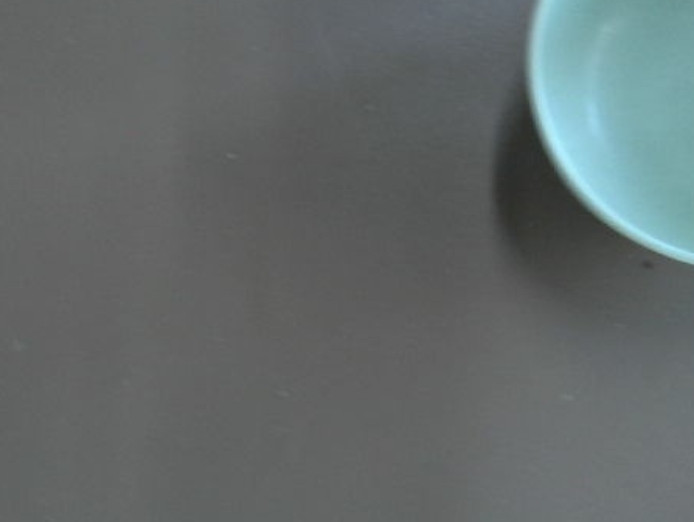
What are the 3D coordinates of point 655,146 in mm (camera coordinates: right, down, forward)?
(116, -43, 270)

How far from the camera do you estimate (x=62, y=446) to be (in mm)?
297

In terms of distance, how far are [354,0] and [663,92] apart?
125mm

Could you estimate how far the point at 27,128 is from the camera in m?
0.305

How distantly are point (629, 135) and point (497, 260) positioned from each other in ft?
0.222

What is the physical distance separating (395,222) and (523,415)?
8.9cm

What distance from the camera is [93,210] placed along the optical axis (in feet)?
0.982

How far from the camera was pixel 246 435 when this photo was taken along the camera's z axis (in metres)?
0.288

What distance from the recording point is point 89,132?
0.988 feet

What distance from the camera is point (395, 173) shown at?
0.285 m

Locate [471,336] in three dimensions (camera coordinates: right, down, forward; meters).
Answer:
(0.048, 0.029, 0.279)

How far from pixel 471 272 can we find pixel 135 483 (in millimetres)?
160

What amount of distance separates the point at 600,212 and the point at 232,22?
168 millimetres

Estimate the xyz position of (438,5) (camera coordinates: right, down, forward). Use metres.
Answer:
(0.036, -0.102, 0.286)

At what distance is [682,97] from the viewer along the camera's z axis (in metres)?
0.270

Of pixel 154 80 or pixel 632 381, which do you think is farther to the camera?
pixel 154 80

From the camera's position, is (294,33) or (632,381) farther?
(294,33)

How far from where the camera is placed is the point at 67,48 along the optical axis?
0.304 metres

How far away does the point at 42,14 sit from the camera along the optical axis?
1.004 feet
